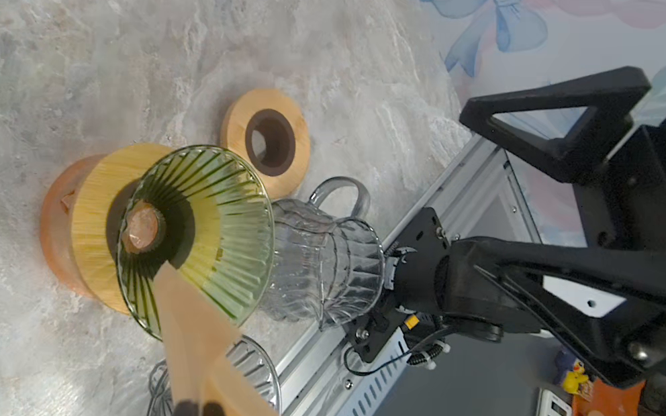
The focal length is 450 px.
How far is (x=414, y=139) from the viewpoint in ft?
2.082

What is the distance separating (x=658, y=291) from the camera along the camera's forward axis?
204 mm

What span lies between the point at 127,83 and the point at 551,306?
12.42 inches

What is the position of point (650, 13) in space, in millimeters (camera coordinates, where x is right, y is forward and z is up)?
(335, 605, 207)

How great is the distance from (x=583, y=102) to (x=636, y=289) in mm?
106

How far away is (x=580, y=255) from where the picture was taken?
215 mm

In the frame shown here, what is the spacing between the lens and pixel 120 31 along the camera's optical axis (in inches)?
13.49

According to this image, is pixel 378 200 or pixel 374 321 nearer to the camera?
pixel 374 321

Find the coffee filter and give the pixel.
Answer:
[198, 339]

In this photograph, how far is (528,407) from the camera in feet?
2.575

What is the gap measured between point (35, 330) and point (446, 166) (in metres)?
0.547

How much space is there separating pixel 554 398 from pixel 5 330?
0.778 m

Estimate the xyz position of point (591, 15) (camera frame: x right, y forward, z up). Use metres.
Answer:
(0.293, 0.632, 0.219)

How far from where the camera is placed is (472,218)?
71.6 cm

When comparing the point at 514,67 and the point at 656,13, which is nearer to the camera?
the point at 656,13

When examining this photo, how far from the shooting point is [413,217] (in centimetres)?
61.7

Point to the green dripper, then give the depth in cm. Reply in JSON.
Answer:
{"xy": [198, 234], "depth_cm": 27.2}

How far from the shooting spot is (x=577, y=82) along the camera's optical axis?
0.279 metres
